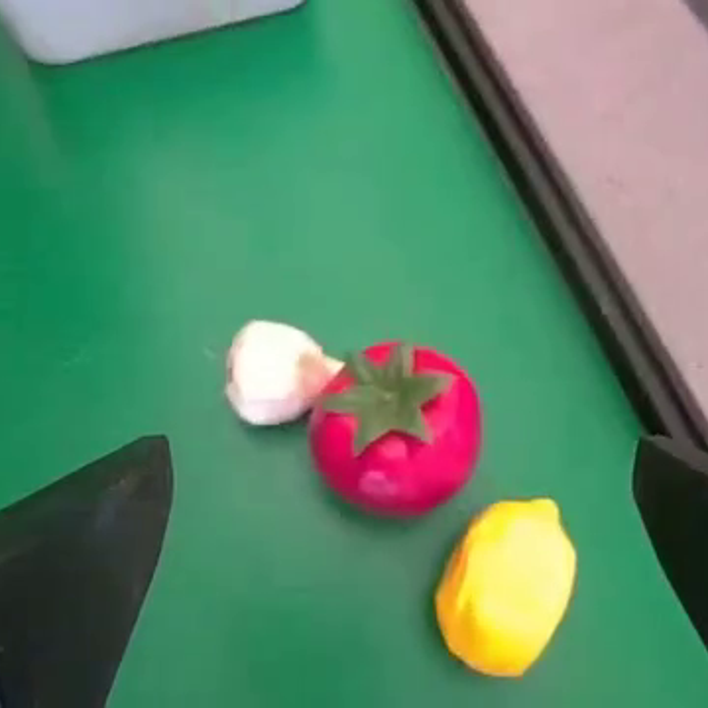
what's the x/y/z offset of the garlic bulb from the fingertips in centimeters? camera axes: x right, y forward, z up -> (-3.8, 15.4, 1.1)
